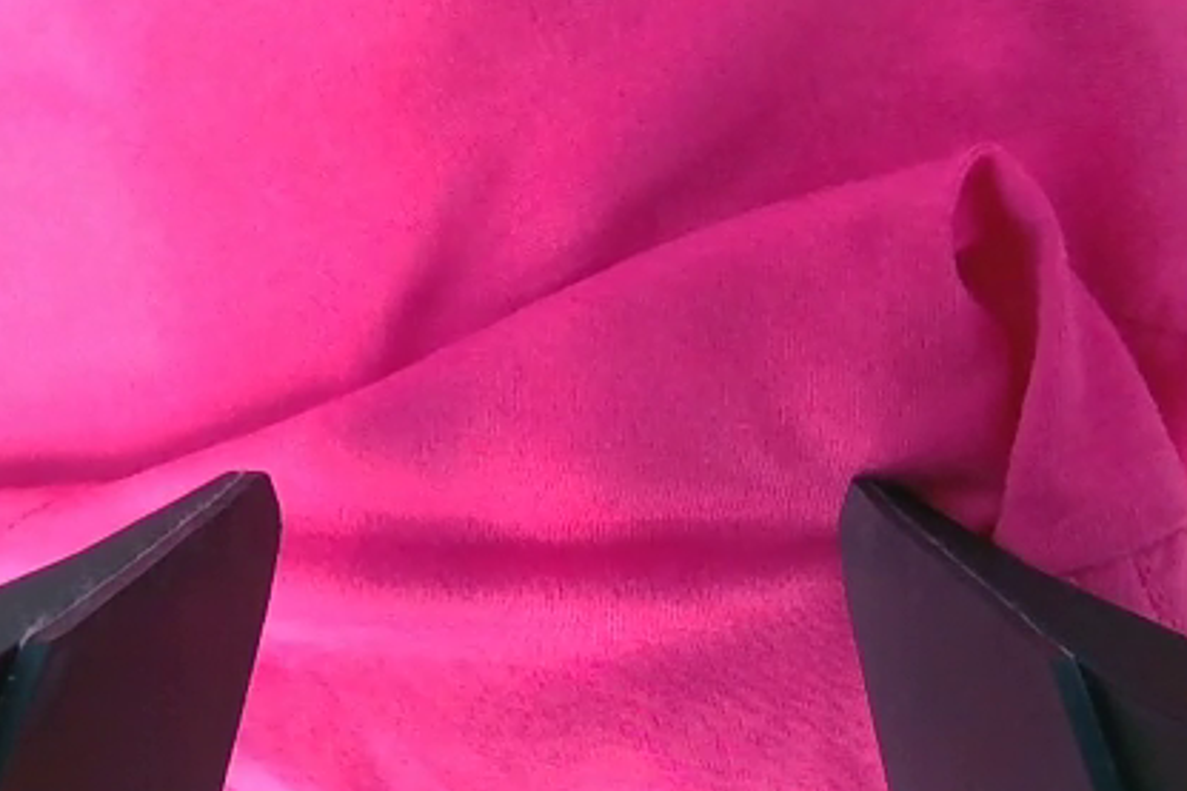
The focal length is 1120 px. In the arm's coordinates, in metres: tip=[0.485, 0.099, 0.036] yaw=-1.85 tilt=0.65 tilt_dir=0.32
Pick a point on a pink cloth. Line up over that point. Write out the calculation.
Pink cloth: at (563, 127)
Spot straight below the gripper: (555, 501)
Gap right in the image ≈ -0.005 m
Gap up in the image ≈ 0.049 m
Image right, in the arm's axes = (cos(yaw), sin(yaw)) = (cos(-1.85), sin(-1.85)) = (-0.276, -0.961)
Image up, in the arm's axes = (-sin(yaw), cos(yaw)) = (0.961, -0.276)
Move = gap right × image right + gap up × image up = -0.005 × (-0.276, -0.961) + 0.049 × (0.961, -0.276) = (0.048, -0.009) m
Target = tip + move = (0.485, 0.099) + (0.048, -0.009) = (0.533, 0.090) m
Length of the move = √(0.048² + (-0.009)²) = 0.049 m
Lined up before moving (within 0.02 m)? 0.049 ≥ 0.02, so no
